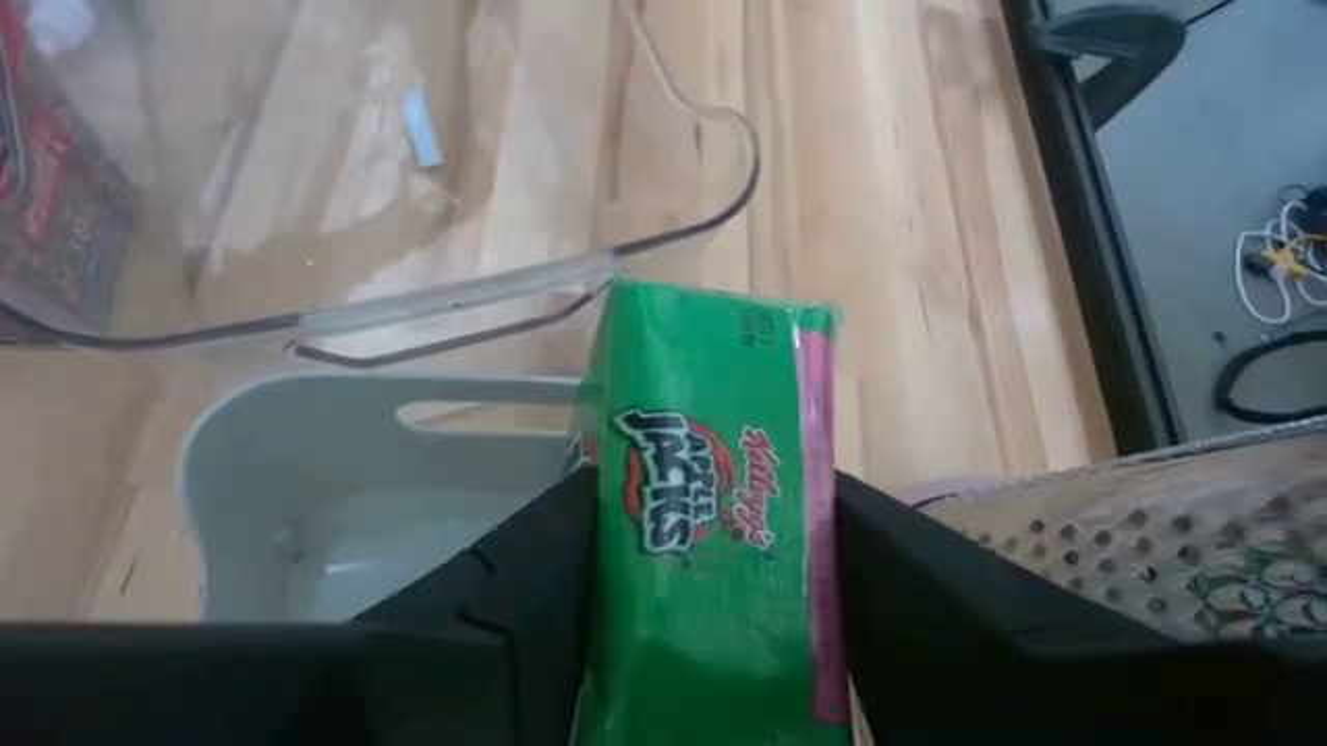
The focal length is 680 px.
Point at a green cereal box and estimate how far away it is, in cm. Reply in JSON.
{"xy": [708, 539], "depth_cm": 8.6}
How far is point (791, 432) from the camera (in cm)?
9.3
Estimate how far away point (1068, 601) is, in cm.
6.4
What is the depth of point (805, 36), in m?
0.370
